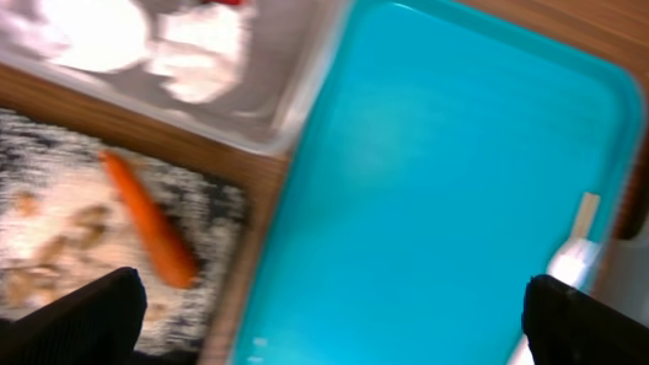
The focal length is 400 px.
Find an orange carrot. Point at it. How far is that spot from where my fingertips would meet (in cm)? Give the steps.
Where the fingertips would meet: at (332, 290), depth ≈ 9.5 cm
Orange carrot: at (171, 257), depth ≈ 32.1 cm
Forward = object depth - fingertip depth = 32.1 - 9.5 = 22.6 cm
Right of the fingertips ≈ -13.2 cm
Down from the fingertips ≈ 5.4 cm
Straight-line distance = √(forward² + right² + down²) = √(22.6² + (-13.2)² + 5.4²) = 26.7 cm
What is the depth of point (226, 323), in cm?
35.5
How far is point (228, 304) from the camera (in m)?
0.355
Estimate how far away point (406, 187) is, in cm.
36.9
